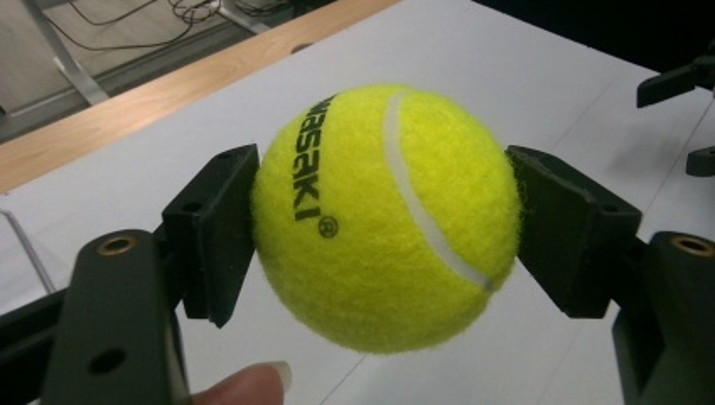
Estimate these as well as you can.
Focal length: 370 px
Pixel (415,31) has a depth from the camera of 486 mm.
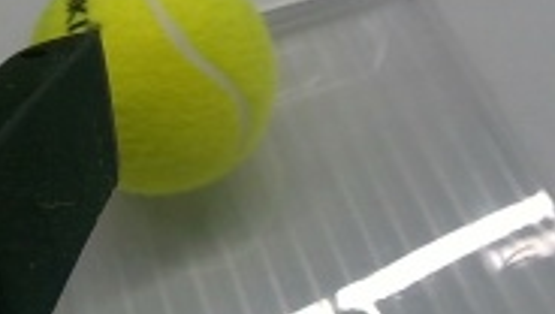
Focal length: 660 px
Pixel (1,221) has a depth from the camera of 74 mm.
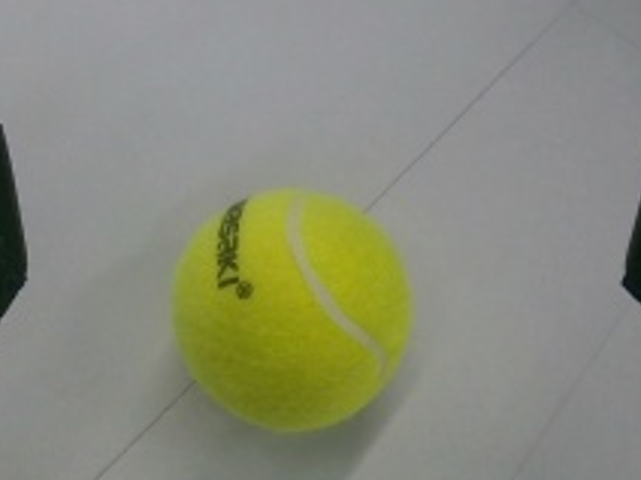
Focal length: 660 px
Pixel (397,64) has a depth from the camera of 278 mm.
